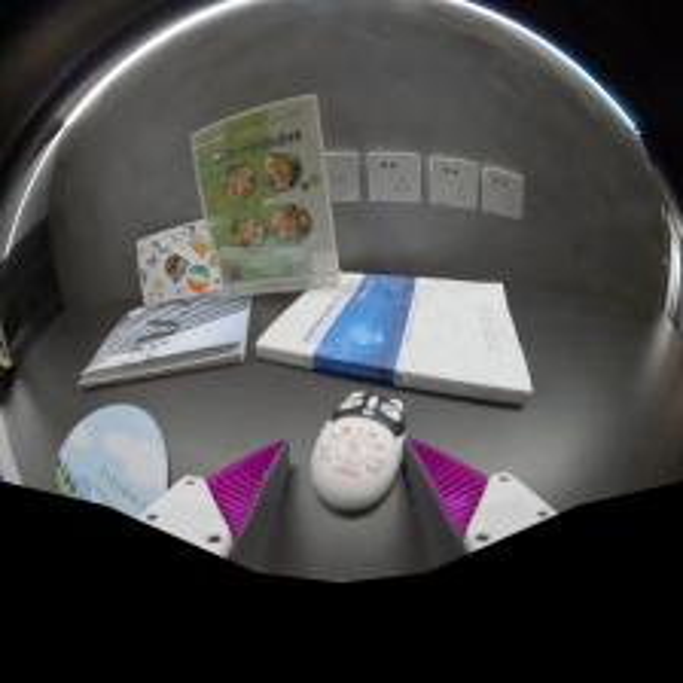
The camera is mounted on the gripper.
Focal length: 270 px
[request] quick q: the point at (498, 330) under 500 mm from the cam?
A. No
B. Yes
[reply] B.
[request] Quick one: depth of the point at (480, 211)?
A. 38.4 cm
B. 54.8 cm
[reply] A.
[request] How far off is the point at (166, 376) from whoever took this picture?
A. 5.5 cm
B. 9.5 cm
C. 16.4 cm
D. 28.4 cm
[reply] D.
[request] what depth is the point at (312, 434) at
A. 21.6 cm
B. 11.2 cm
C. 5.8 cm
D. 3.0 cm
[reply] A.
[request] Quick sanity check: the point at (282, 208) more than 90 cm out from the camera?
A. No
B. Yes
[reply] A.
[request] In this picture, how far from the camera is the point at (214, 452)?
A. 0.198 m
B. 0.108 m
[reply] A.
